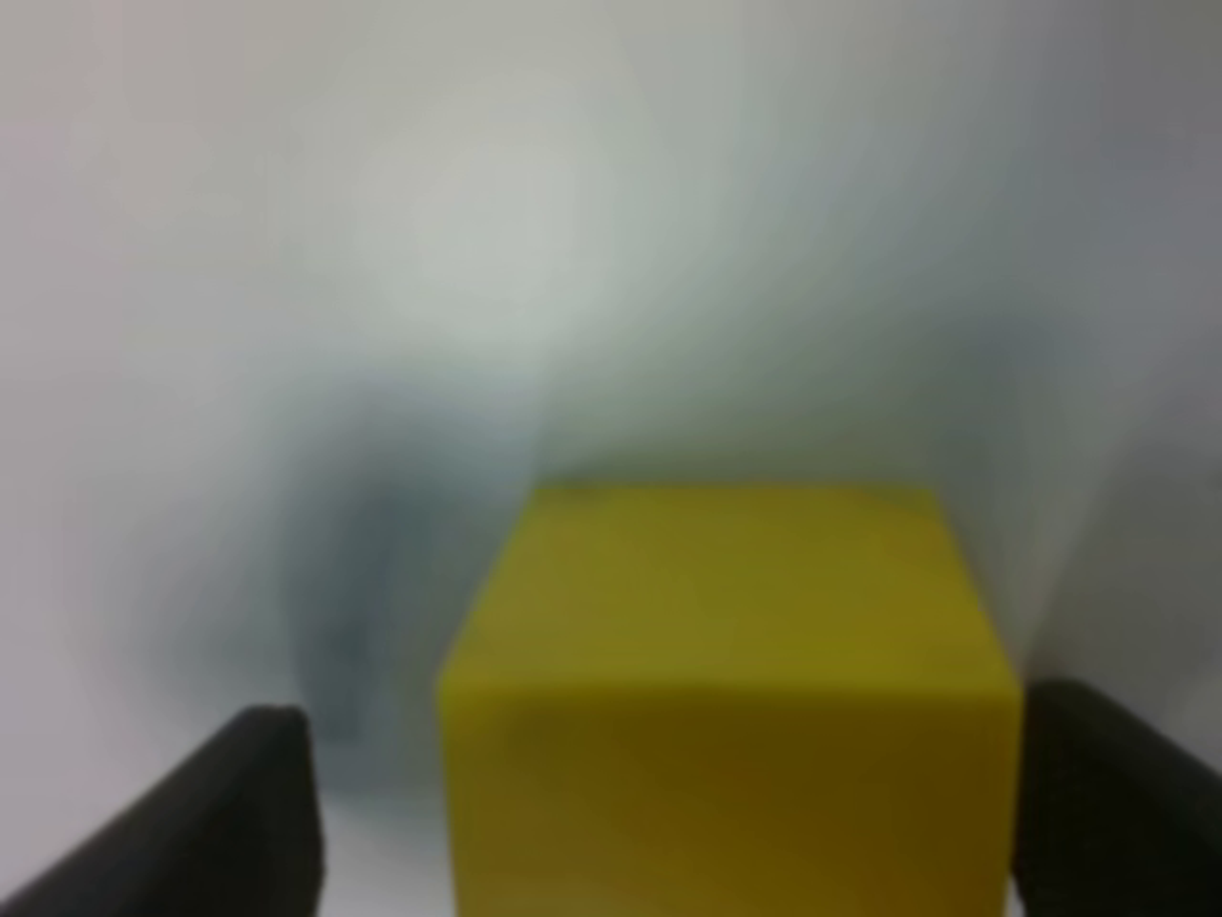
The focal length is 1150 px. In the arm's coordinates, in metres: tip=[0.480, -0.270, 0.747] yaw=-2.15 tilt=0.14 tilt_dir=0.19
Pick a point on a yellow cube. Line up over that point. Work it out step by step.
Yellow cube: at (726, 690)
Spot straight below the gripper: (651, 761)
Offset right in the picture: about 0.007 m
Offset up in the picture: about 0.024 m
Picture right, in the arm's axes = (cos(yaw), sin(yaw)) = (cos(-2.15), sin(-2.15)) = (-0.547, -0.837)
Picture up, in the arm's axes = (-sin(yaw), cos(yaw)) = (0.837, -0.547)
Move = offset right * picture right + offset up * picture up = 0.007 * (-0.547, -0.837) + 0.024 * (0.837, -0.547) = (0.016, -0.019) m
New position = tip + move = (0.480, -0.270) + (0.016, -0.019) = (0.496, -0.289) m
Distance to move = sqrt(0.016^2 + (-0.019)^2) = 0.025 m
Lined up to begin with (within 0.02 m)? 0.025 >= 0.02, so no
